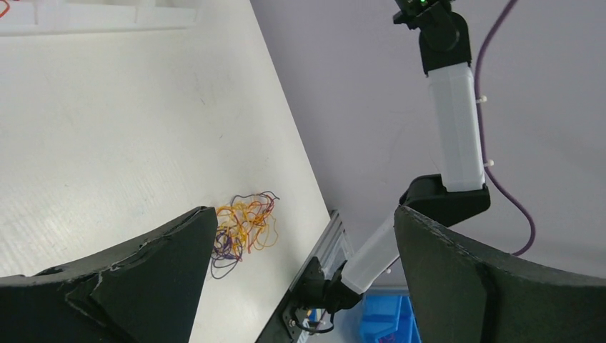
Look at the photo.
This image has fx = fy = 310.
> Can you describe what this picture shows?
A wrist or gripper camera looks down at a pale tabletop with a tangle of orange, yellow and purple strands, while a white and black robot arm stands beside a grey wall and something blue sits below.
> checking depth order, the blue bin at (386, 321) or point (71, 266) nearer the camera? Reply in plain English.
I'd say point (71, 266).
> Less than 1 metre between the lens and point (552, 130)? (Y/N)
Y
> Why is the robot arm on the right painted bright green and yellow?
It isn't green and yellow; the arm on the right is white and black.
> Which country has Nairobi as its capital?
Kenya
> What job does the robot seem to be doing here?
It seems to be reaching for the tangled strands on the table, perhaps to pick them up.
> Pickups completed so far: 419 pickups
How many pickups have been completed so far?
419 pickups
